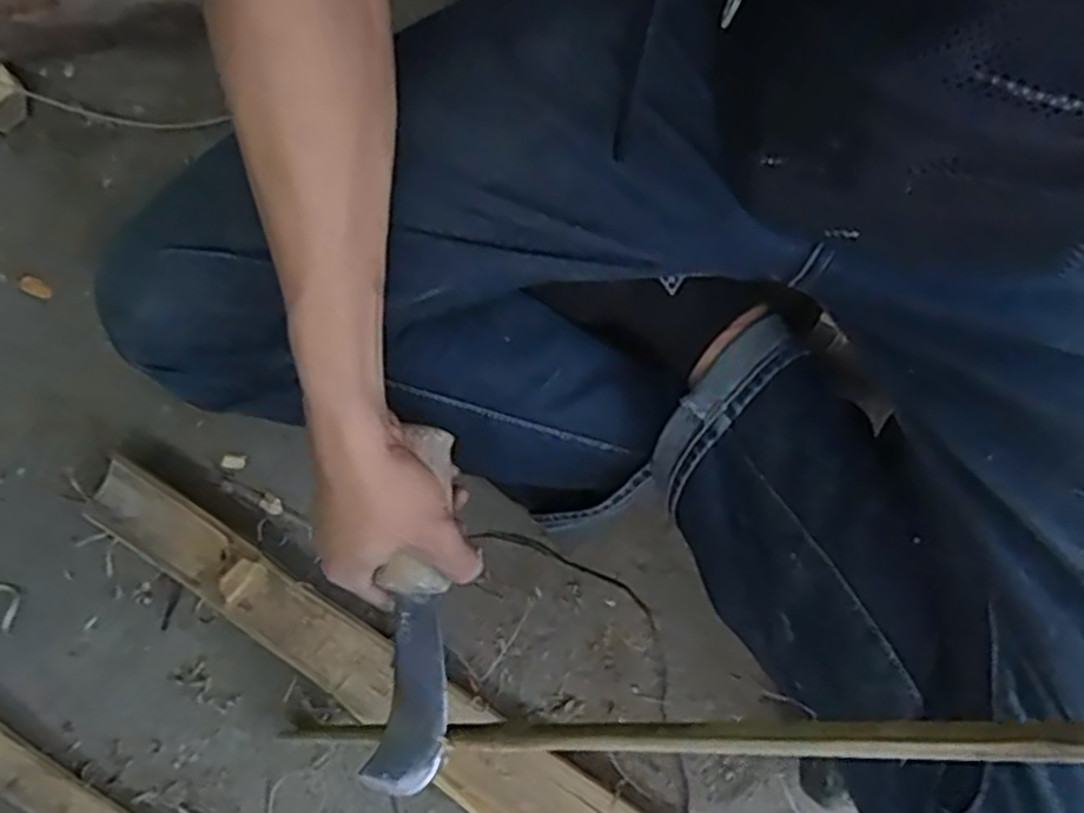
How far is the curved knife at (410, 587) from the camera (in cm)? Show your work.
Edge pixels: (428, 426), (398, 796)
Actual size parallel to the image plane ~ 22.5 cm
Apparent size = sqrt((428 - 398)**2 + (796 - 426)**2) = 371 px
Focal length ~ 840 px
Depth = focal length * actual size / apparent size = 840 * 22.5 / 371 = 50.9 cm
